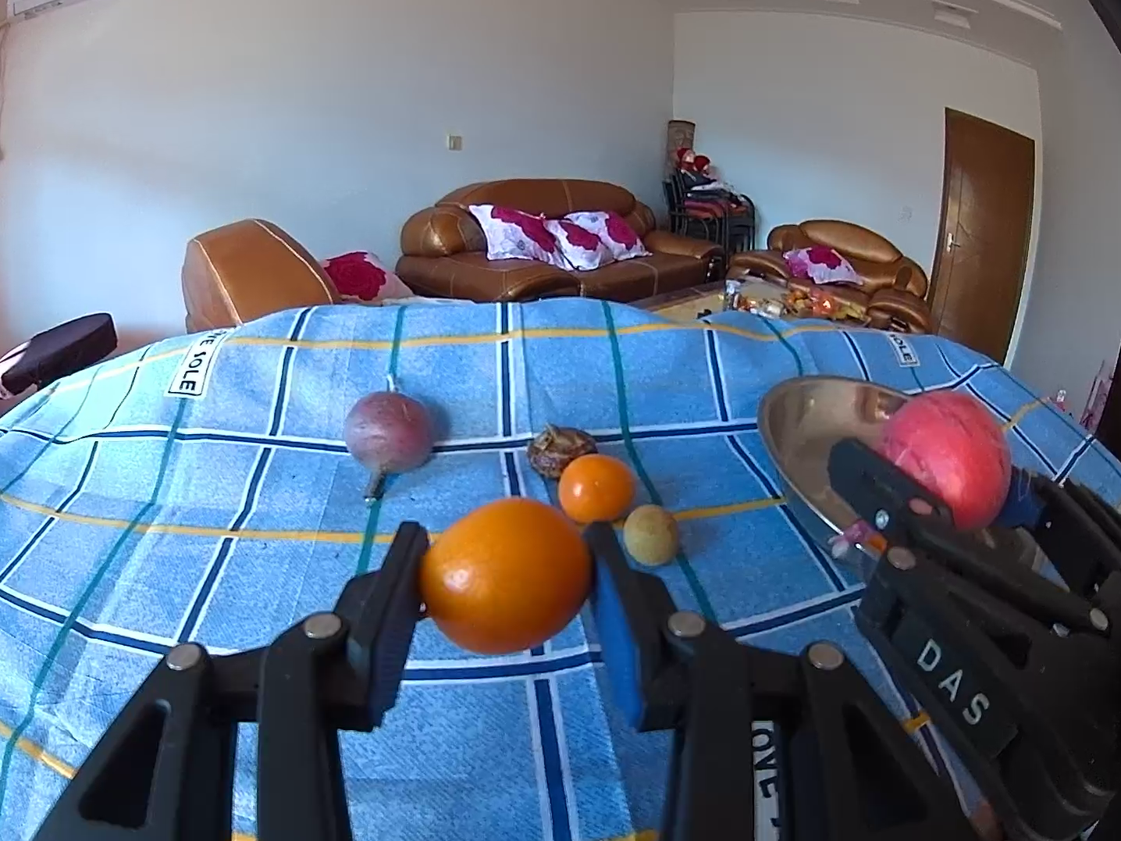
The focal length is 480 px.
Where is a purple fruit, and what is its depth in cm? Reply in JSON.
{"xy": [386, 425], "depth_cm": 25.5}
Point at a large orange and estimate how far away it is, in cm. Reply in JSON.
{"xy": [507, 576], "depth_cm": 9.4}
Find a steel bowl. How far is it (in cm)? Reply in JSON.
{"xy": [806, 414], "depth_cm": 30.1}
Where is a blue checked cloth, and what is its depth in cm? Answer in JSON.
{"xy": [121, 520], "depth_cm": 22.2}
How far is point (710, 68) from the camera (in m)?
3.253
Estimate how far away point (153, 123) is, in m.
1.423
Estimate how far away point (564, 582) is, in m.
0.096
